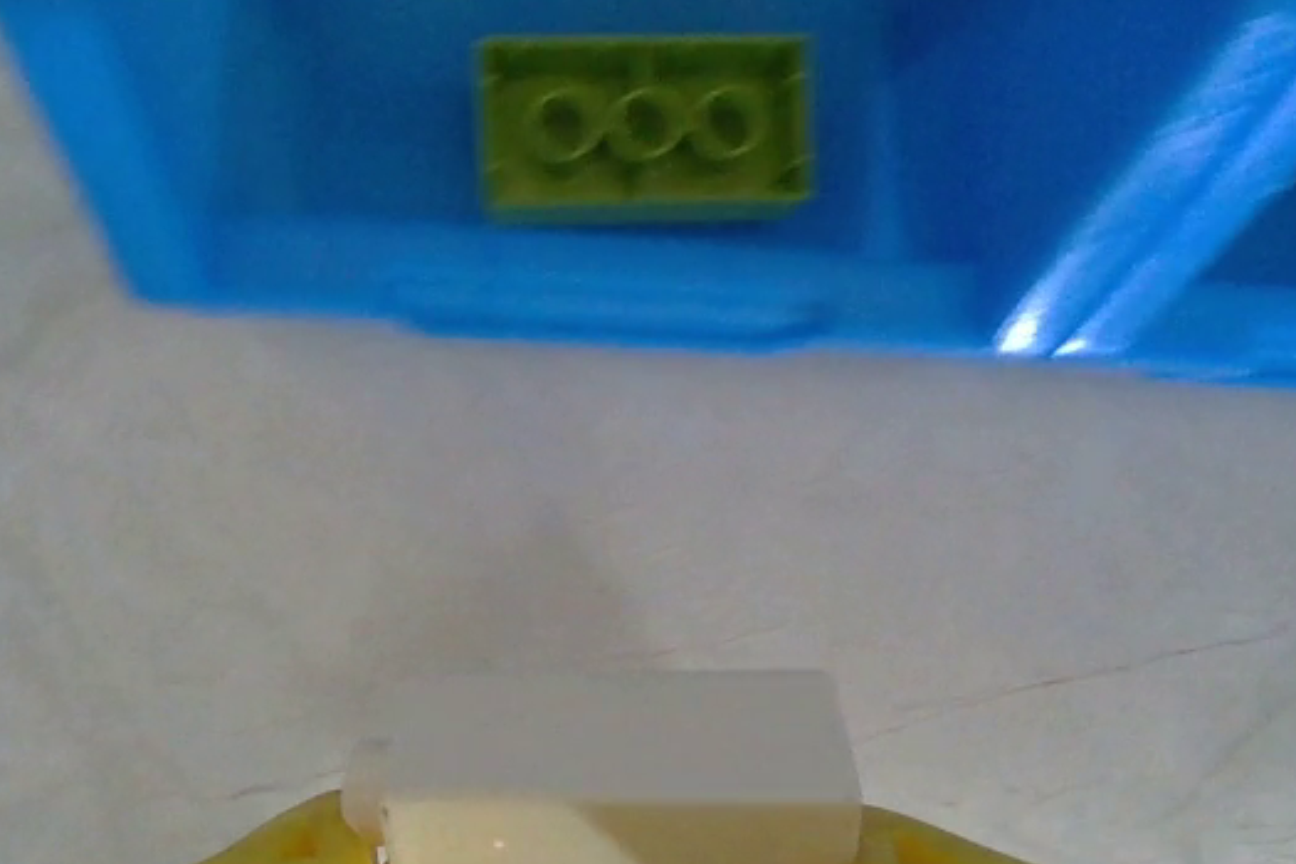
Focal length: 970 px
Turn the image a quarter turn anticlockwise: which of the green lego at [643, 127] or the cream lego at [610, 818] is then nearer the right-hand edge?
the cream lego
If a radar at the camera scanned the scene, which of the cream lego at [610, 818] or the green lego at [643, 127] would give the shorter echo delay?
the cream lego
